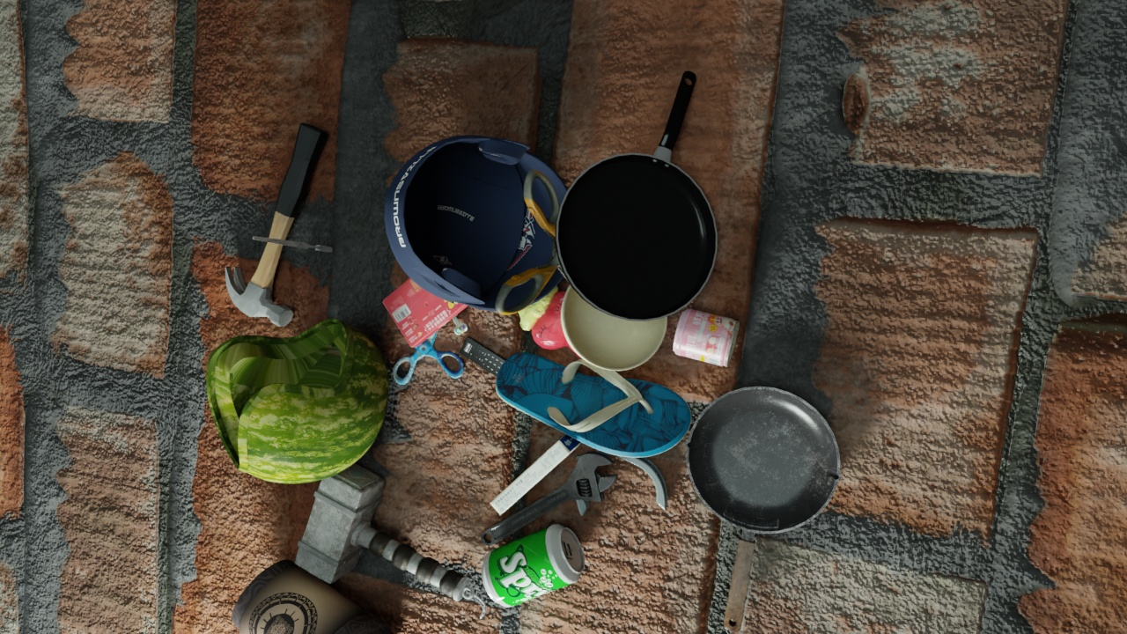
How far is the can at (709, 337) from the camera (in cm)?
110.3
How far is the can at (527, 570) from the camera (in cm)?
120.2
